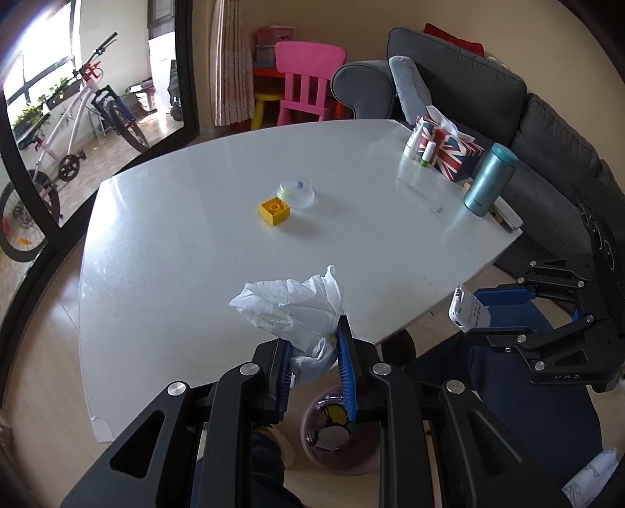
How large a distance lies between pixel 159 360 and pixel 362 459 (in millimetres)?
476

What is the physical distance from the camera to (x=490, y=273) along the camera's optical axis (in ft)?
3.089

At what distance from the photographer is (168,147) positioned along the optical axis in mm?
1162

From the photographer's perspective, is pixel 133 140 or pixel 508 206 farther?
pixel 133 140

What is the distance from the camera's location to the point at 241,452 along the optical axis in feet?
0.141

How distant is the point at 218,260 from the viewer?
0.298m

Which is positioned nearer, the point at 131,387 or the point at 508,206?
the point at 131,387

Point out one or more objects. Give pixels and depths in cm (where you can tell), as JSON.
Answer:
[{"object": "yellow block", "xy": [274, 211], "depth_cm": 33.3}, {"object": "white table", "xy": [194, 242], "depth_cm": 31.1}, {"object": "flag-patterned tissue box", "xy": [450, 154], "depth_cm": 45.4}, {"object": "clear lid", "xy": [295, 192]}]

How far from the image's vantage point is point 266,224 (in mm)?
343

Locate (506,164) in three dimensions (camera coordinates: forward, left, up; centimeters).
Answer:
(31.4, -36.0, 18.9)

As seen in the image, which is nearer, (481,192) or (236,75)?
(481,192)

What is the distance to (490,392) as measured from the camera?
0.239 m

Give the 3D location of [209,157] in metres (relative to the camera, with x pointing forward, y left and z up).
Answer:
(0.437, 0.224, 0.229)

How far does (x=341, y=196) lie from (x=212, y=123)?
135.3 centimetres

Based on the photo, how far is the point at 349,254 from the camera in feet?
1.072

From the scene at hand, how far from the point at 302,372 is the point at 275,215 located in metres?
0.258

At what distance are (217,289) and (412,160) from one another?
20.30 inches

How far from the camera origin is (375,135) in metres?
0.572
